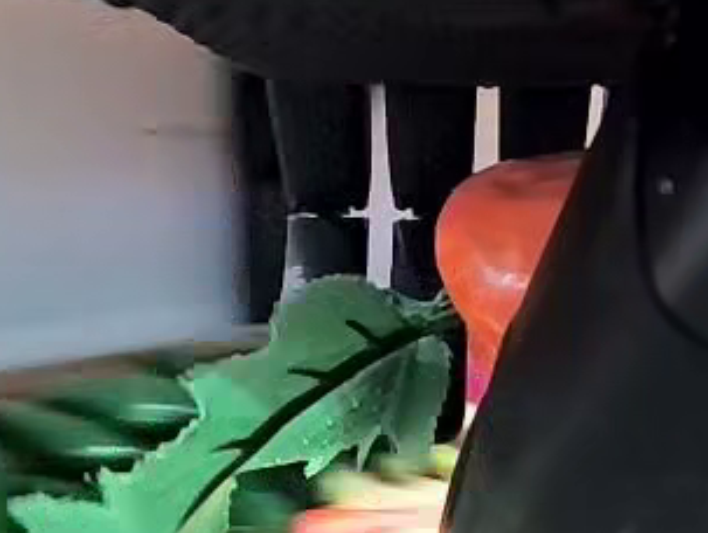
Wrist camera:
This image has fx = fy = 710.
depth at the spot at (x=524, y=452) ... 7.4cm
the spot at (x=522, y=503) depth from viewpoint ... 7.7cm
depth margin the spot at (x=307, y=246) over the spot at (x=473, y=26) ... 6.8cm
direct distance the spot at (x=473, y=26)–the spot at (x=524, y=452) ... 4.4cm
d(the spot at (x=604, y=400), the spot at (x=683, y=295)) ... 1.5cm
